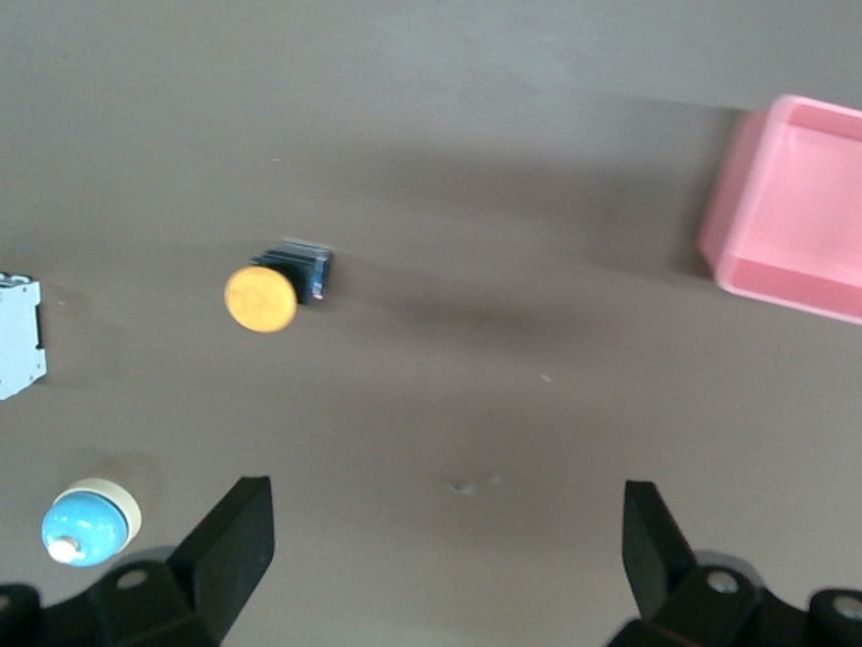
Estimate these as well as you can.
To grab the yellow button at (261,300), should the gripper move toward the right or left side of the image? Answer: Left.
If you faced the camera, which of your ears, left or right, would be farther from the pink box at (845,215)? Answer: Right.
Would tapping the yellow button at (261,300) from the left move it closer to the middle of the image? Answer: Yes.
